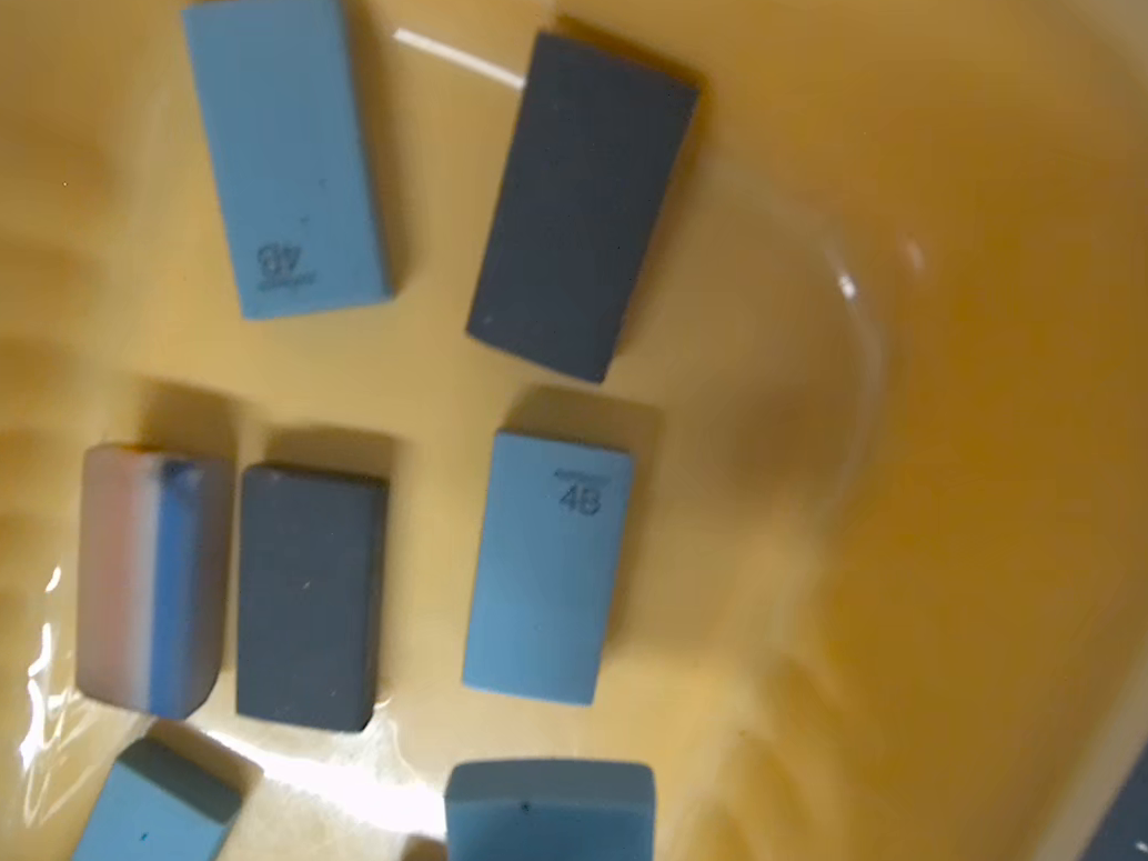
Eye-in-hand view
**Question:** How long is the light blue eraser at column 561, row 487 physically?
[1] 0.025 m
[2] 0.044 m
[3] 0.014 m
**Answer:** 2

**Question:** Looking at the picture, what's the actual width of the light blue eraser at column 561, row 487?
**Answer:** 0.024 m.

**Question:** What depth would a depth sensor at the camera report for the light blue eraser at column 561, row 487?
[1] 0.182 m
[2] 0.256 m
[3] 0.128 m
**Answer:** 3

